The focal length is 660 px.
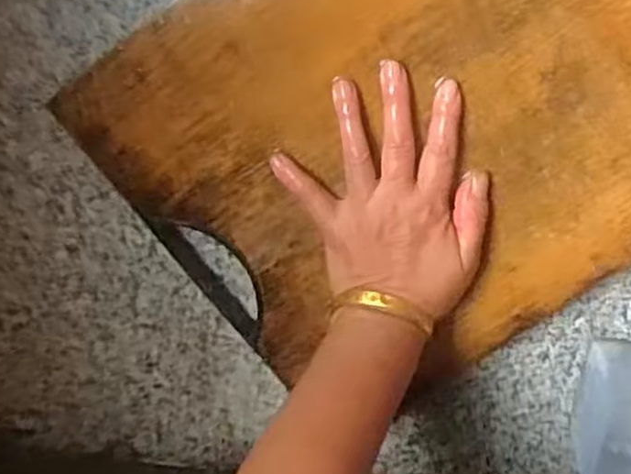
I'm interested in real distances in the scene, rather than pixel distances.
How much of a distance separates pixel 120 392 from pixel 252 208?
0.18m

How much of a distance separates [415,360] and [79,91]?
10.20 inches

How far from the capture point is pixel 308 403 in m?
0.35

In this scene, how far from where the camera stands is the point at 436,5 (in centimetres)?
36.8

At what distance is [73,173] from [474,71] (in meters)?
0.27

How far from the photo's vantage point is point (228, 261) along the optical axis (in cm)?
46.8

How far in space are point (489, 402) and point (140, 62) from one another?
0.32 m

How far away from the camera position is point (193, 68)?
0.41 m

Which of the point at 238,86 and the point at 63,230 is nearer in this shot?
the point at 238,86

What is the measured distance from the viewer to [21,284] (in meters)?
0.49

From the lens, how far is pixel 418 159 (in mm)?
393

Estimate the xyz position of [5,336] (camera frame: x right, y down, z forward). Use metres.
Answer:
(-0.205, 0.060, 0.514)

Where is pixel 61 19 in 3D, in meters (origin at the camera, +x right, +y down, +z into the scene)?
(-0.157, -0.140, 0.431)

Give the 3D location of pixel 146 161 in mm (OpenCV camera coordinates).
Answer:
(-102, -51, 435)

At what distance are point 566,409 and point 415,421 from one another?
0.11 meters

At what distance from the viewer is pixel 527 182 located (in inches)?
15.50

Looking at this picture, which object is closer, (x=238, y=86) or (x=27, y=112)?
(x=238, y=86)

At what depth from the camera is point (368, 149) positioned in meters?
0.40

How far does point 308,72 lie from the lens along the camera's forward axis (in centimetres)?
40.3

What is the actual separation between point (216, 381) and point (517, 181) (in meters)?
0.26

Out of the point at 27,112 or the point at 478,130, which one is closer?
the point at 478,130
